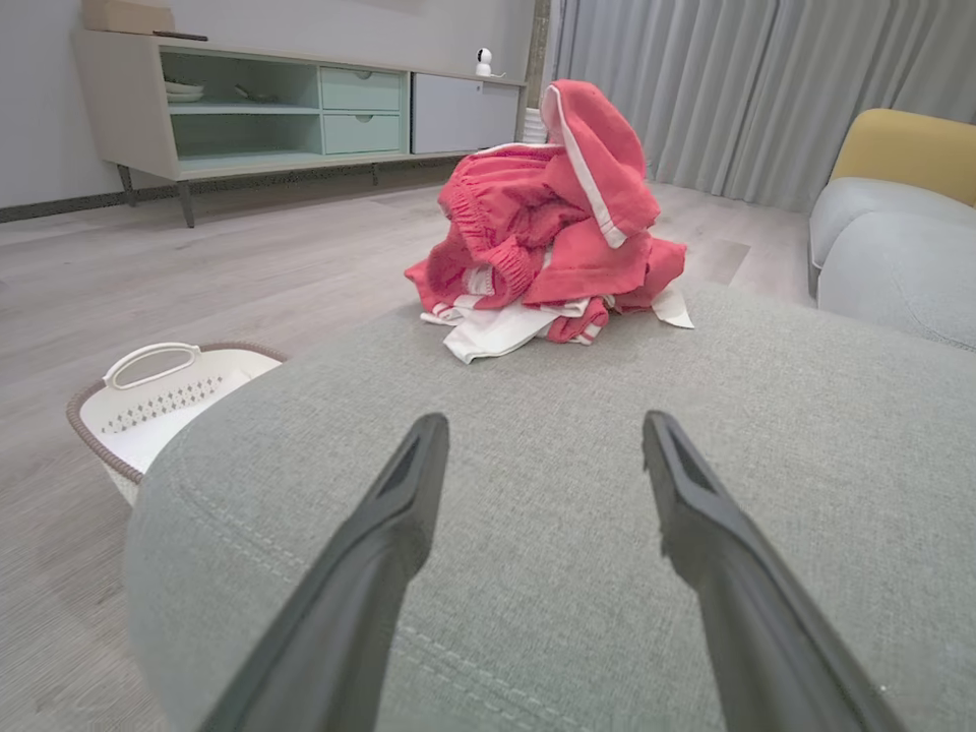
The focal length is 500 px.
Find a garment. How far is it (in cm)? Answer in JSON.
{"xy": [549, 247], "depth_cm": 33.8}
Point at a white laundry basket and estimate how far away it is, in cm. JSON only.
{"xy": [129, 415], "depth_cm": 63.1}
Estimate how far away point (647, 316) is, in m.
0.39
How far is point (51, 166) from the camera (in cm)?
139.7
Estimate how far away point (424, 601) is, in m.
0.19
